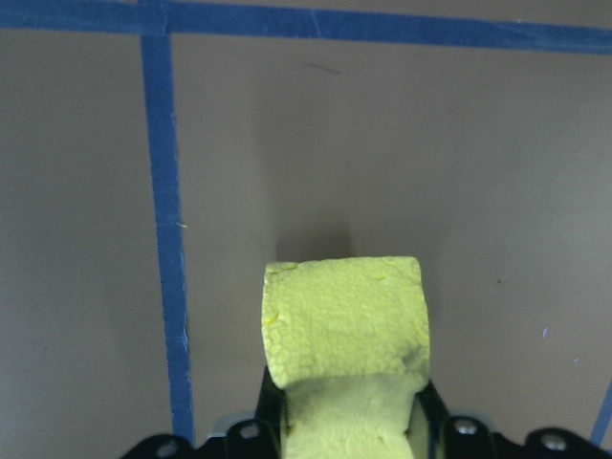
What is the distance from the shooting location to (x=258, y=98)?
16.6 cm

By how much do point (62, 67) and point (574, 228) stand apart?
0.23 metres

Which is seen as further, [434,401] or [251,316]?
[251,316]

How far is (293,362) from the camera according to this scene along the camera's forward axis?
5.22 inches

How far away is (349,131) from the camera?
0.18 meters

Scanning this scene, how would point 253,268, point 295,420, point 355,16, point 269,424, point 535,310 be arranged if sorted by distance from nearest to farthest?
1. point 269,424
2. point 295,420
3. point 355,16
4. point 253,268
5. point 535,310

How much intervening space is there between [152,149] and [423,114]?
107mm

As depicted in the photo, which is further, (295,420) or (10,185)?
(10,185)

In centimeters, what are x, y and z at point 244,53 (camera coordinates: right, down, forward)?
(-2.4, -6.3, 16.0)

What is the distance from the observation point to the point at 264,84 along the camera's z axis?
165 millimetres

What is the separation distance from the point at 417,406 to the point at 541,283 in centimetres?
12.4

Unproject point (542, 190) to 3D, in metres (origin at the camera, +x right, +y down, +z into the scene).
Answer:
(0.104, -0.016, 0.199)

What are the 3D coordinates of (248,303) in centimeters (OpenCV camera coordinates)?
(-2.8, 3.4, 19.8)

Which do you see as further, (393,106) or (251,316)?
(251,316)

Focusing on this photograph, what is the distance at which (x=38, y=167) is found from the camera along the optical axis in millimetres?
163

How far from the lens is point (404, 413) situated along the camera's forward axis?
14.0 centimetres

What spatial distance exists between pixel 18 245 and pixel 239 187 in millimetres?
89

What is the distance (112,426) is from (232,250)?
109mm

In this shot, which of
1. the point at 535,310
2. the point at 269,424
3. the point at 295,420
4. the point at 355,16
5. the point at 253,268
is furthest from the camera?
the point at 535,310

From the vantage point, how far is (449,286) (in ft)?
0.69

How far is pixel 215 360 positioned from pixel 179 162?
9.5 centimetres

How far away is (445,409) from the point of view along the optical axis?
0.12 m

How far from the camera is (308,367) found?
13.2 centimetres
